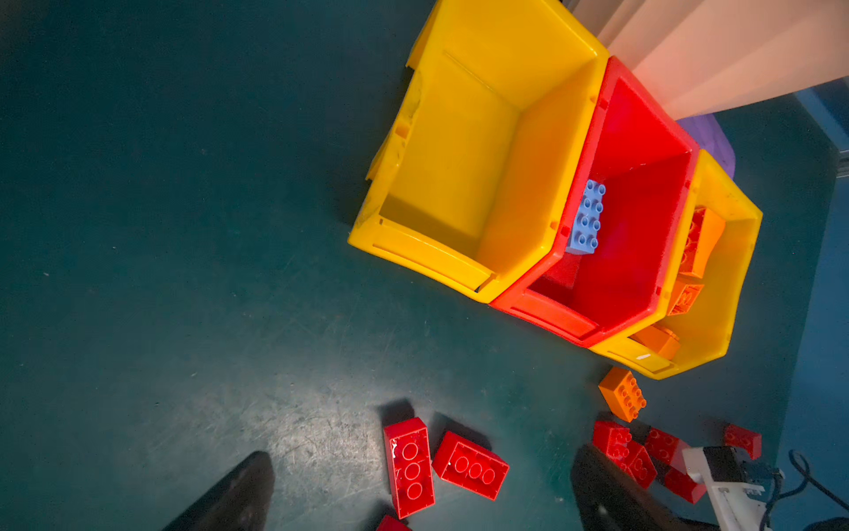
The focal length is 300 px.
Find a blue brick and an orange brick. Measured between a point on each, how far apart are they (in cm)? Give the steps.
Blue brick: pixel (585, 229), depth ≈ 28.3 cm
Orange brick: pixel (620, 390), depth ≈ 32.1 cm
Offset in the image plane ≈ 16.6 cm
Depth offset = 32.1 − 28.3 = 3.8 cm
Distance = √(offset in the image plane² + depth offset²) = √(16.6² + 3.8²) = 17.0 cm
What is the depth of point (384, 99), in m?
0.231
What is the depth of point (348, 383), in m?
0.235
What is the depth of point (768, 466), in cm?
49.9
